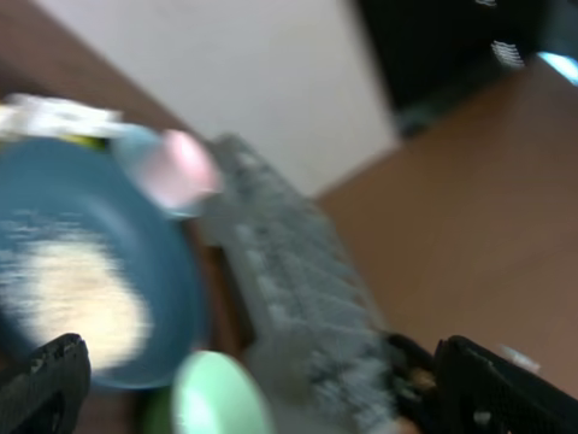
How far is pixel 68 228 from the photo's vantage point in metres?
0.311

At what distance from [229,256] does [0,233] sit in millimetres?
298

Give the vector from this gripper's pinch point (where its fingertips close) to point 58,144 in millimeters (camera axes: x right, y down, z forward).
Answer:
(-170, -90, 193)

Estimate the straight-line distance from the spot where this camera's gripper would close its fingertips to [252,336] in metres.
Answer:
0.406

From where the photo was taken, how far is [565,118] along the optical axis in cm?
99.7

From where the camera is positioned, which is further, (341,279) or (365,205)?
(365,205)

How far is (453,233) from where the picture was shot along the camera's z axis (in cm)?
102.7

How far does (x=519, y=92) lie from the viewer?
1.056 meters

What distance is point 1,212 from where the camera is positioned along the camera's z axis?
0.265 metres

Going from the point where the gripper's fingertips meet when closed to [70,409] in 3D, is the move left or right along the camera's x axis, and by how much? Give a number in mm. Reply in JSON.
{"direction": "left", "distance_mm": 42}

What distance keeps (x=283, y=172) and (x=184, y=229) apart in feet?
1.836

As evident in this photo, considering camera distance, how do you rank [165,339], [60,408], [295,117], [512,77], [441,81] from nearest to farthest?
1. [60,408]
2. [165,339]
3. [295,117]
4. [441,81]
5. [512,77]

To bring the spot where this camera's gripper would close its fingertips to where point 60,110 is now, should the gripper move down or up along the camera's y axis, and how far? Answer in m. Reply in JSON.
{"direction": "up", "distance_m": 0.121}

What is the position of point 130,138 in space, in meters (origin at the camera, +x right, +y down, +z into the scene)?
(-0.179, -0.089, 0.428)

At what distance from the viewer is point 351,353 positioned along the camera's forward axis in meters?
0.610

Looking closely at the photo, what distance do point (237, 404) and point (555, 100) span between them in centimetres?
107.6

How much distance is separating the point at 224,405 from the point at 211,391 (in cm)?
1.9

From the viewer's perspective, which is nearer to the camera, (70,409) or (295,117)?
(70,409)

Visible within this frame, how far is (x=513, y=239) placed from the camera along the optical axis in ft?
3.184

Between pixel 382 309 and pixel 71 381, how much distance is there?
1017 mm

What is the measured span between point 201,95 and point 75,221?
0.455m

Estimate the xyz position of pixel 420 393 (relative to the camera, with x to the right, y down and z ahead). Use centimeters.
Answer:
(11.8, 15.9, 35.9)

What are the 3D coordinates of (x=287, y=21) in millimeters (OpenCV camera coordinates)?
(-4, -334, 667)

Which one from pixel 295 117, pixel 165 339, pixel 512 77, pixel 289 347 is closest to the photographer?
pixel 165 339

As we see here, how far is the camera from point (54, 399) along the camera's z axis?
0.079m

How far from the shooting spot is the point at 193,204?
17.22 inches

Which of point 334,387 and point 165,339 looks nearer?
point 165,339
